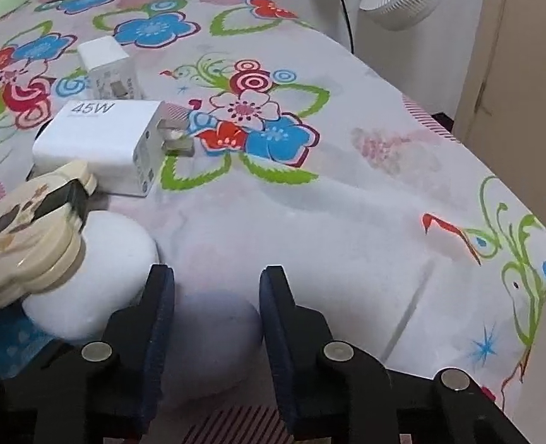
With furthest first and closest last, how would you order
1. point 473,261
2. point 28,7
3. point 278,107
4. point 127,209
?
point 28,7, point 278,107, point 127,209, point 473,261

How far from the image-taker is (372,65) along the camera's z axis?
0.958 m

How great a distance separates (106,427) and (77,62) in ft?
0.919

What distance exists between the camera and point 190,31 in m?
0.286

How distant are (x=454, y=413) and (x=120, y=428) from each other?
0.217ft

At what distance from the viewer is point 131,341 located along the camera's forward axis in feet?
0.272

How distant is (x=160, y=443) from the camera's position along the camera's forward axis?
4.00 inches

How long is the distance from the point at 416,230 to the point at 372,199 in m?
0.024

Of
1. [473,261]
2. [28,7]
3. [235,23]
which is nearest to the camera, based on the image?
[473,261]

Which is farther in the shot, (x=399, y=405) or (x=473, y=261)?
(x=473, y=261)

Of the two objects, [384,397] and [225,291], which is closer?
[384,397]

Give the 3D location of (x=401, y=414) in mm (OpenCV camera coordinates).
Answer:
(28, 41, 73)

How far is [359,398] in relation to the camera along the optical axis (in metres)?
0.070

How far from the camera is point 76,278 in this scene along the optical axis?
112 millimetres

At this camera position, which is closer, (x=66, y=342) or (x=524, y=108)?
(x=66, y=342)

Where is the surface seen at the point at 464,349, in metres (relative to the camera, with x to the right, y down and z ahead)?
(0.069, 0.046, 0.123)

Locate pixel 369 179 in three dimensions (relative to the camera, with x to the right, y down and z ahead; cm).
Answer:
(4.5, -1.9, 17.5)

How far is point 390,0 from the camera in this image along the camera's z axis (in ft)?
1.852

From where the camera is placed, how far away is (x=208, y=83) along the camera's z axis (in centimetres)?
22.9

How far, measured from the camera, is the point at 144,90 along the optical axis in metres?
0.227

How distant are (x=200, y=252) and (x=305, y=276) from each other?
41mm

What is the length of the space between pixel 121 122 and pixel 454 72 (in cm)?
123.6
